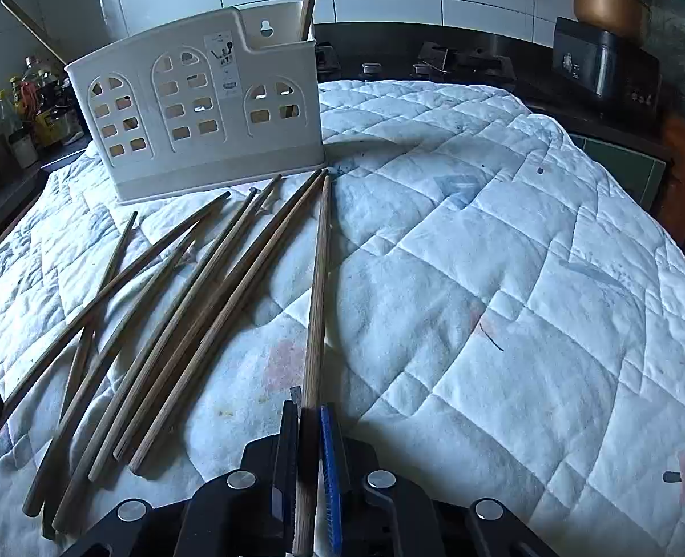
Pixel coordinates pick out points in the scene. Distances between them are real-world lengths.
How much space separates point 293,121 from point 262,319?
0.16 metres

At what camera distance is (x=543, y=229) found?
0.705 ft

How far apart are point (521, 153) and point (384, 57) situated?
0.79 metres

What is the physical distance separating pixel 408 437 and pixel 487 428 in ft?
0.11

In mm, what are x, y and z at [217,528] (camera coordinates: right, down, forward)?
(-24, 49, 53)

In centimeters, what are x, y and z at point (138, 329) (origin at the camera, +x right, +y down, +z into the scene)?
(-10.5, 2.4, 15.9)

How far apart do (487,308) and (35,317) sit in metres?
0.28

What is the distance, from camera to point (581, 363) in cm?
13.8

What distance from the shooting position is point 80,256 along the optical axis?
220 millimetres

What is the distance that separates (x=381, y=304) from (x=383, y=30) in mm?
1047

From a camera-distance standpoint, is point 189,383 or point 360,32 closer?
point 189,383

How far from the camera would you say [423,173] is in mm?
270

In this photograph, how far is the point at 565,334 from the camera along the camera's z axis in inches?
5.97

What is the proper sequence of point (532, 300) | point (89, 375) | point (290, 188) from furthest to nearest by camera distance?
point (290, 188) > point (532, 300) > point (89, 375)

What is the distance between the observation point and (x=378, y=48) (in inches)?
35.84

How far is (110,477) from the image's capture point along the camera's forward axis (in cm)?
10.2

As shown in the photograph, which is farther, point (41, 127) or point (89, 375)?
point (41, 127)

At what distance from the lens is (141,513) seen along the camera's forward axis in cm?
5.3

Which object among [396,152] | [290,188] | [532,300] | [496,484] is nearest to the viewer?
[496,484]

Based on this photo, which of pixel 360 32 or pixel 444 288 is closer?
pixel 444 288

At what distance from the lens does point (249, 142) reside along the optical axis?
0.25m

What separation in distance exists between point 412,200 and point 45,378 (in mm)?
257

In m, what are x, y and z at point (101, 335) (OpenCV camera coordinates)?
(-0.131, 0.027, 0.157)
